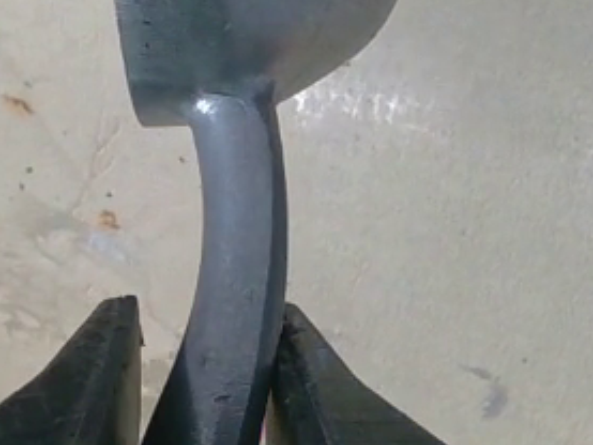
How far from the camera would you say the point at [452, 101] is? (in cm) approximately 24.4 cm
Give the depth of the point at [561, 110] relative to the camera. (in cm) approximately 23.3 cm
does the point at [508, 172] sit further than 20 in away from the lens nope
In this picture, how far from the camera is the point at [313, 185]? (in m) approximately 0.276 m
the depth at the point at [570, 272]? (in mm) approximately 254 mm
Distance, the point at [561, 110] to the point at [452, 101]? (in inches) approximately 1.1 in
